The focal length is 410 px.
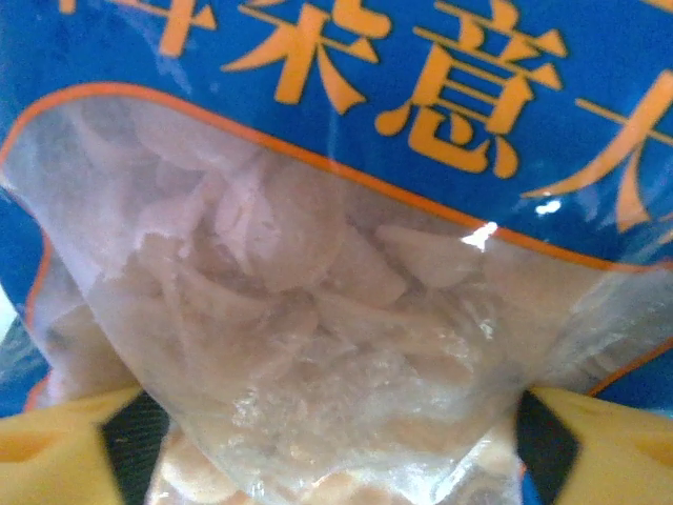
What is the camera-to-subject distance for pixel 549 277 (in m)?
0.062

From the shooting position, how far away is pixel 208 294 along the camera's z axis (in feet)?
0.215

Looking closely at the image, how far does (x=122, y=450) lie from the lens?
77mm

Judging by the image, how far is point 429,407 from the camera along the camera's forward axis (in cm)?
7.5

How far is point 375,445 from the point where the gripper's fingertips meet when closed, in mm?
19

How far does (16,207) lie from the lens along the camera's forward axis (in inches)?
2.71

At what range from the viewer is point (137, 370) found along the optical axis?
0.246ft

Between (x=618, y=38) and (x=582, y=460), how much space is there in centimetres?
6.5

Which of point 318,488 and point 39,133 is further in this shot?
point 318,488

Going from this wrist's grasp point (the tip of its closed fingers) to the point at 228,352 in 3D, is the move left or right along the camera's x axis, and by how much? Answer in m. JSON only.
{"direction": "left", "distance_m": 0.020}

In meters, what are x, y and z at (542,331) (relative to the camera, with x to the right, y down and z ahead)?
(0.034, 0.013, 0.068)

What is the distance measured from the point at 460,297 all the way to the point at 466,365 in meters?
0.013

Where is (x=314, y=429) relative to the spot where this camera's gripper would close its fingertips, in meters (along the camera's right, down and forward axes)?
(-0.005, 0.003, -0.018)

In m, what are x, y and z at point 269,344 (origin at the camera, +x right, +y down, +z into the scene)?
(-0.011, 0.016, 0.070)

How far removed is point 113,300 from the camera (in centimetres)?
6.9

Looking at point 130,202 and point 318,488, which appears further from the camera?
point 318,488

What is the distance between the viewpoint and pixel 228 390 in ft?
0.243

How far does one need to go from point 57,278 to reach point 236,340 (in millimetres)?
35

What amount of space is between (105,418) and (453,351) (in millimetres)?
62

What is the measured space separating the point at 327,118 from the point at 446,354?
0.043 meters

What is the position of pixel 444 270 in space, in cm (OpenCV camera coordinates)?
(1.6, 0.3, 6.3)

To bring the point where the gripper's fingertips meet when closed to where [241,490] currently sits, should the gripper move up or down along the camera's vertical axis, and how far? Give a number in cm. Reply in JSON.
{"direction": "down", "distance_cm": 2.2}

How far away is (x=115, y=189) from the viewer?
6.2 centimetres

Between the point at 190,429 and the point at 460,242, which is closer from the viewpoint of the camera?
the point at 460,242

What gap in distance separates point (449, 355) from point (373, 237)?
0.025 metres
